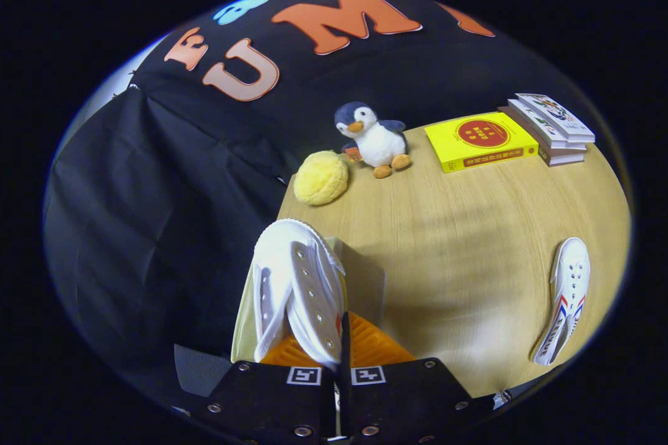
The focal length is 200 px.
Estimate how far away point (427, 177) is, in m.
0.417
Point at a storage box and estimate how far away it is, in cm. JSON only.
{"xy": [242, 322], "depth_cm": 29.9}
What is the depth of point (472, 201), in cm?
32.7
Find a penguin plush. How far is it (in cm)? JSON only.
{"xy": [373, 141], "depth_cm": 43.2}
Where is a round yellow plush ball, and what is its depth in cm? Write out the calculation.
Pixel: (321, 178)
Edge pixels: (294, 178), (349, 178)
Size in pixels = 349 - 294 = 55 px
Real size ~ 14.5 cm
Depth = focal length * real size / size in pixels = 200 * 14.5 / 55 = 52.7 cm
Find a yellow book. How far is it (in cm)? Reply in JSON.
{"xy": [480, 141], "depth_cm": 32.6}
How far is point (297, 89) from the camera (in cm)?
52.7
